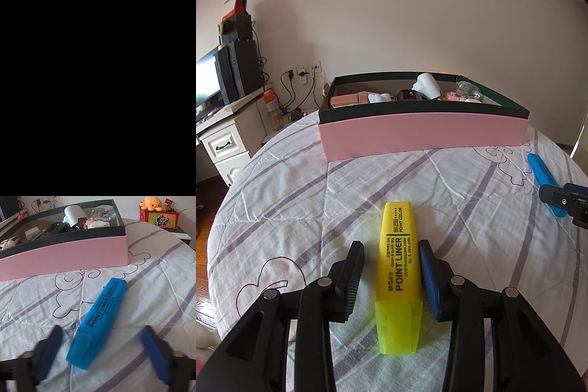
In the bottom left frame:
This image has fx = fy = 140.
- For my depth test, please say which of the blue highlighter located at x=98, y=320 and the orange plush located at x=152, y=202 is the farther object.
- the orange plush
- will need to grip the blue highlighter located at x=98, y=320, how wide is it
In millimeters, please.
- 26 mm
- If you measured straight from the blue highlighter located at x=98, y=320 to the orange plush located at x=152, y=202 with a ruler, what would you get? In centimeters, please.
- 111.8 cm
